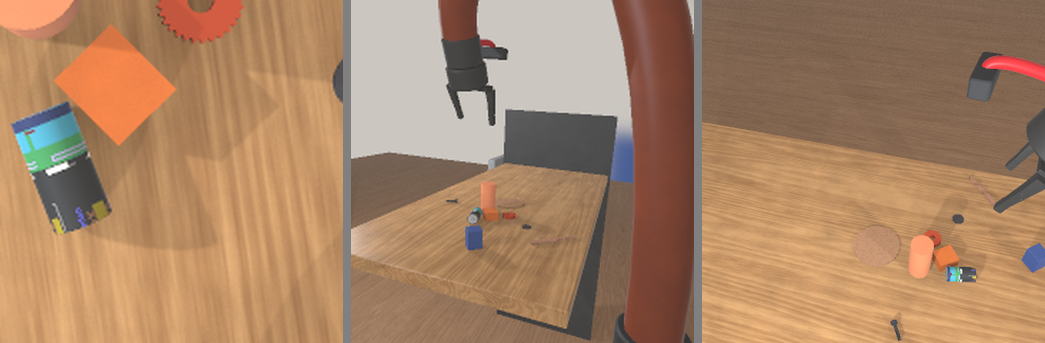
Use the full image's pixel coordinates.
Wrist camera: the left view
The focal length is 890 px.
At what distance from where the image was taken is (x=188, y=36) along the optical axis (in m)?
0.377

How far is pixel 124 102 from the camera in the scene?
0.364 meters

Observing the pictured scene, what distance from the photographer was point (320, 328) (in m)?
0.403

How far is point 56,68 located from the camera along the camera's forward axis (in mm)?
381

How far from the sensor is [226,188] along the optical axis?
393 millimetres

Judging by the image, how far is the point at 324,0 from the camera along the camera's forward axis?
15.31 inches
